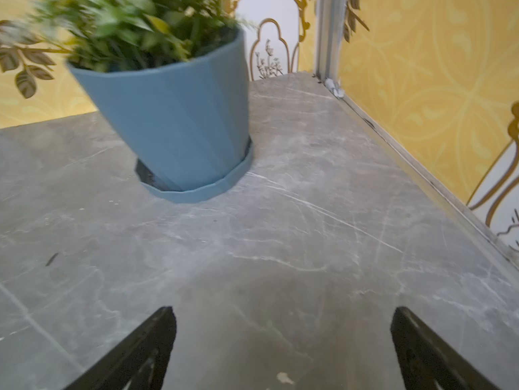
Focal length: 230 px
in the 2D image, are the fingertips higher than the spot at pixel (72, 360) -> Yes.
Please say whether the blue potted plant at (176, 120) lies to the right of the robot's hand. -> No.
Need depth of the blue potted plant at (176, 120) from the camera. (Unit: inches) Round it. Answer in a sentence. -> The blue potted plant at (176, 120) sits about 7 in away.
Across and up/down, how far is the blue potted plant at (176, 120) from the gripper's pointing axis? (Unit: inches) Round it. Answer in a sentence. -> Aligning the claw with the blue potted plant at (176, 120) in gripper coordinates takes 3 in left and 2 in up.
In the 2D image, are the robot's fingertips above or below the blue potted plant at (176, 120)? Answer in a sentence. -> The robot's fingertips appear below the blue potted plant at (176, 120) in the 2D image.
